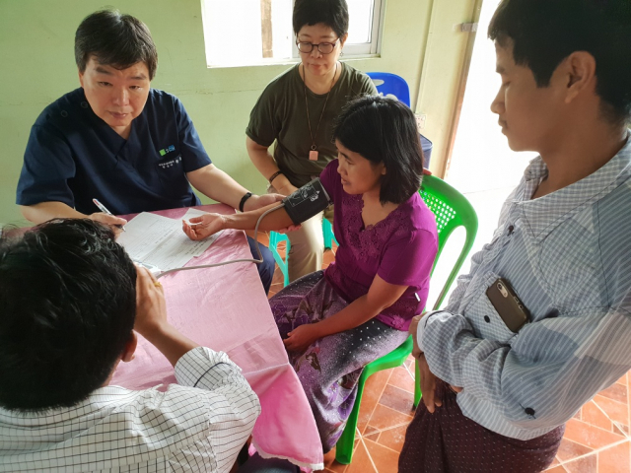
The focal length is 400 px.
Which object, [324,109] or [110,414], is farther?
[324,109]

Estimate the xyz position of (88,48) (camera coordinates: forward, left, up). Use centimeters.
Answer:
(120, 68, 56)

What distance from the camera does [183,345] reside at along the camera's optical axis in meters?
0.78

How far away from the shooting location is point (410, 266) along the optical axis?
111 centimetres

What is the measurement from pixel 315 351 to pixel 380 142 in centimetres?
63

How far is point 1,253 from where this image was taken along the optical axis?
55 cm

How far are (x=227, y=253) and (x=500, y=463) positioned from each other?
0.84m

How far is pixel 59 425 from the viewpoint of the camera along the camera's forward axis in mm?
544

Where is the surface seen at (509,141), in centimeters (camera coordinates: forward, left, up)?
(72, -35, 17)

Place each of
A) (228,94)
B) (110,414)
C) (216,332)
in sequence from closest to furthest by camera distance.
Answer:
(110,414)
(216,332)
(228,94)

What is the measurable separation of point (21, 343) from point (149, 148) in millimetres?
1096

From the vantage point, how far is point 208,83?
7.68 ft

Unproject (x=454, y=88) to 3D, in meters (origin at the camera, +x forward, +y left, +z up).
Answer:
(2.88, -1.00, 1.07)

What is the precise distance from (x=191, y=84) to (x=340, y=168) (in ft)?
5.02

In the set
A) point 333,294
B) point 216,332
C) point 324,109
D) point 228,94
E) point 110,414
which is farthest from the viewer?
point 228,94

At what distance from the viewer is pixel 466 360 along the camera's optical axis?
29.9 inches

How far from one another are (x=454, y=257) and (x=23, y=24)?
106 inches

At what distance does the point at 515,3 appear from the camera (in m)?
0.62

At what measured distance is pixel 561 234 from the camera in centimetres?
65

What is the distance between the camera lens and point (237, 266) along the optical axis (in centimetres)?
110

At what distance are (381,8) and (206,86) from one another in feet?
3.90

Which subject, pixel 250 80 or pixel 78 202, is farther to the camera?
pixel 250 80

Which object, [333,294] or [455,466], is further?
[333,294]
